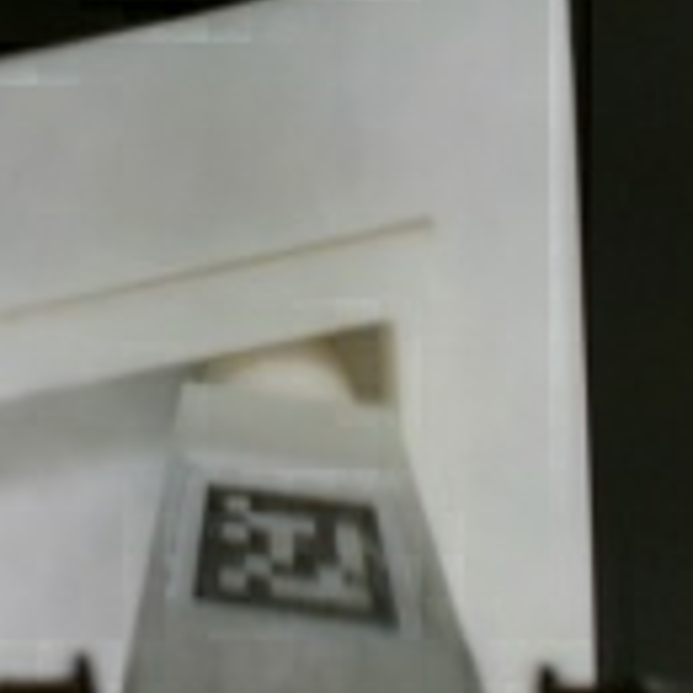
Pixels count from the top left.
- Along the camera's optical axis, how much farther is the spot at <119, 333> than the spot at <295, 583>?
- The spot at <119, 333> sits 3.8 cm further back.
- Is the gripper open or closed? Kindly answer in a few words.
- The gripper is open.
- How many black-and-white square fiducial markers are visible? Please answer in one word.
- One
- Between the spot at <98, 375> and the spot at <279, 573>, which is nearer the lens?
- Going with the spot at <279, 573>.
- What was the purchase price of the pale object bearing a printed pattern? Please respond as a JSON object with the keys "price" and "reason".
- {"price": null, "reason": "The price cannot be determined from the photo."}
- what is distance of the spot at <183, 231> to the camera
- Roughly 11.7 cm.
